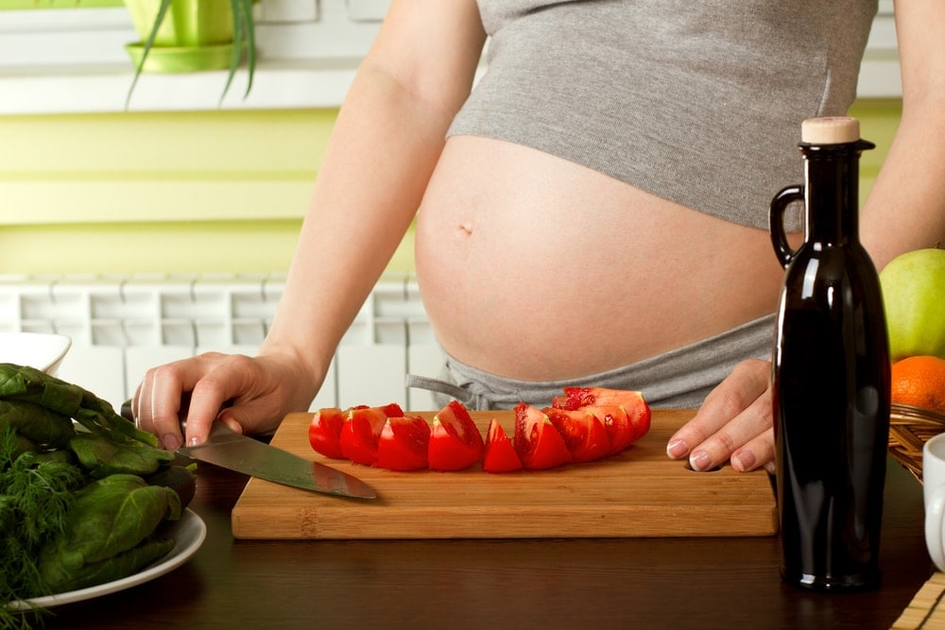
- Looking at this photo, what's the depth of the bottle cork? Measure in cm.
- approximately 98 centimeters
- Looking at this photo, what's the depth of the dark glass bottle? Measure in cm.
- approximately 100 centimeters
- Looking at this photo, what's the depth of the sliced tomato at (x=610, y=400)? Measure in cm.
- approximately 131 centimeters
- Looking at this photo, what's the depth of the knife? Measure in cm.
- approximately 124 centimeters
